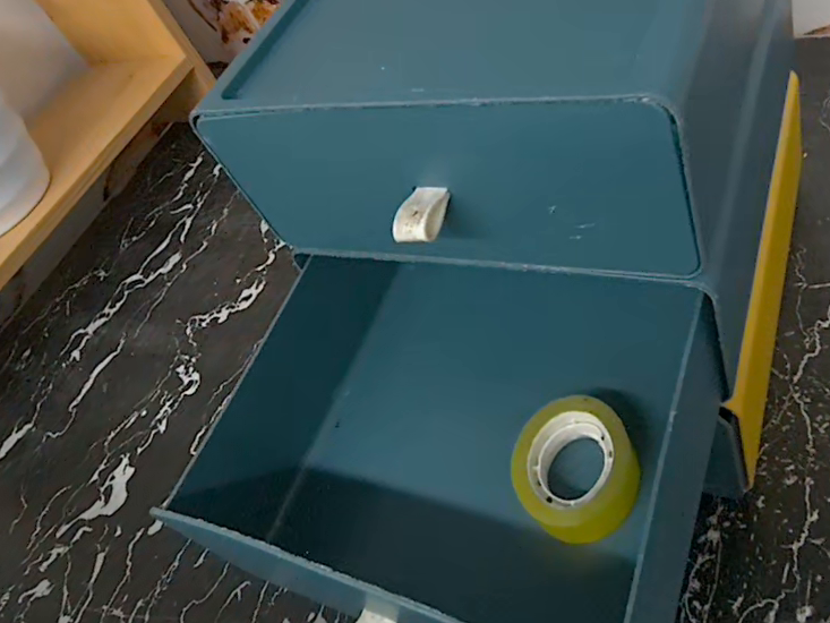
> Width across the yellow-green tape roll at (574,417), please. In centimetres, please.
approximately 4.7 centimetres
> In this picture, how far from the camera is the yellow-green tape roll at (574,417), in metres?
approximately 0.302 metres
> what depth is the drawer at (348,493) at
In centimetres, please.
approximately 33.9 centimetres
